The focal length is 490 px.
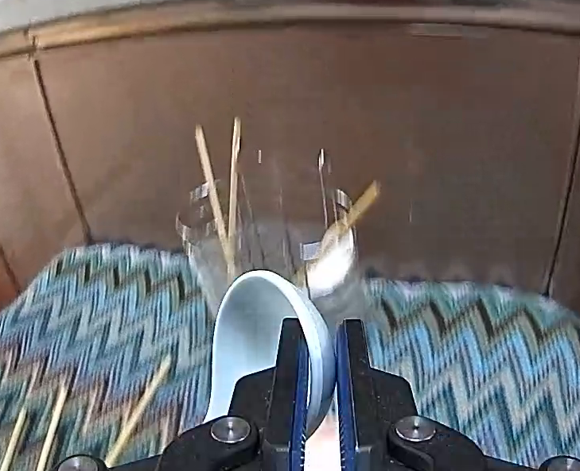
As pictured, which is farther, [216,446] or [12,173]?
[12,173]

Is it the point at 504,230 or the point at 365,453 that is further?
the point at 504,230

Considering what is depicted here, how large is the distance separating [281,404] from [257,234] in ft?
1.12

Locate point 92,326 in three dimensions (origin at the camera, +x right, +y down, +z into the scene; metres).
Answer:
(-0.208, 0.097, 0.483)

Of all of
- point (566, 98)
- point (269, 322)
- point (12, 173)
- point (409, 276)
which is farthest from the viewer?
point (12, 173)

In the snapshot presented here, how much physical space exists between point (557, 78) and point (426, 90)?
0.354 ft

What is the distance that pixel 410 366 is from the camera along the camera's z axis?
386 mm

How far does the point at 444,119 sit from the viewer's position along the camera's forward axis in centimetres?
38.0

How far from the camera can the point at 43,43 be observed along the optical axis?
0.47 meters

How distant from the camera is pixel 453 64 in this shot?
0.35 m

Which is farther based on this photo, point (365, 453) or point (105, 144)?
point (105, 144)

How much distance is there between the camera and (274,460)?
7.2 centimetres

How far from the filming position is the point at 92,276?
1.819ft

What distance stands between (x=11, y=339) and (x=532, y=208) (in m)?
0.54

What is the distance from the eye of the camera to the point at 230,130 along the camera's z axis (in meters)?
0.46

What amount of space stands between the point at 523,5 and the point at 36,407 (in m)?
0.54

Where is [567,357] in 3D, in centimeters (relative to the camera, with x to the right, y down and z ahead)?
(22.9, 10.5, 35.3)

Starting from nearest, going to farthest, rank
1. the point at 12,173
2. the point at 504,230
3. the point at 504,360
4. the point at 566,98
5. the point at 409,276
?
the point at 566,98 → the point at 504,360 → the point at 504,230 → the point at 409,276 → the point at 12,173

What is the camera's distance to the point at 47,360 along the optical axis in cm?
44.5

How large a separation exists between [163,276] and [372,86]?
313 millimetres

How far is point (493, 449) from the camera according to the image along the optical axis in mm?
307

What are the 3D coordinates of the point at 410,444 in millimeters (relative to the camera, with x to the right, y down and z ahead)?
(19, 34, 72)

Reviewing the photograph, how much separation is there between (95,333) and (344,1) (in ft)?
1.29
